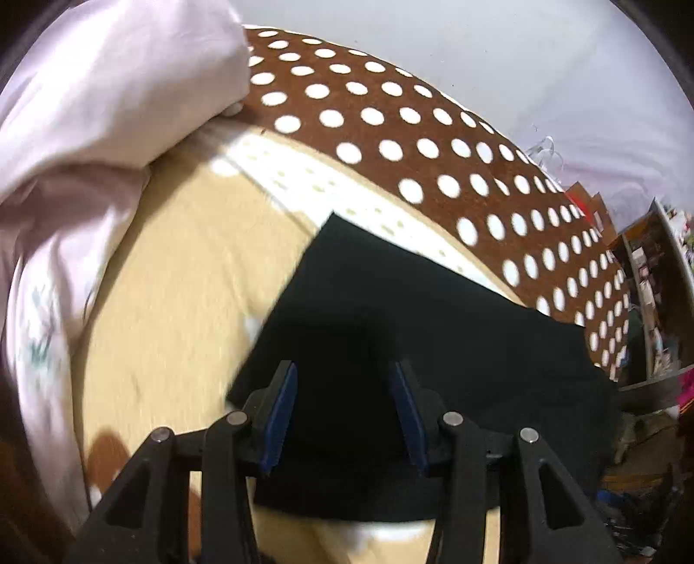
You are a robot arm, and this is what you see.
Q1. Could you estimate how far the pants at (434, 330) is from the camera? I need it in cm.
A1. It's roughly 18.2 centimeters from the lens.

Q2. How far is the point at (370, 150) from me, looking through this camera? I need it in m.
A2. Roughly 0.223 meters.

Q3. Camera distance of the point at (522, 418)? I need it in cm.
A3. I'd estimate 18.6 centimeters.

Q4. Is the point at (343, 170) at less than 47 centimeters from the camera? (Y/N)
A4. Y

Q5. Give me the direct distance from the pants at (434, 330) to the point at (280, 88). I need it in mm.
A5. Around 282 millimeters.

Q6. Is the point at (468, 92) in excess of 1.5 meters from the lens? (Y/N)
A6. N

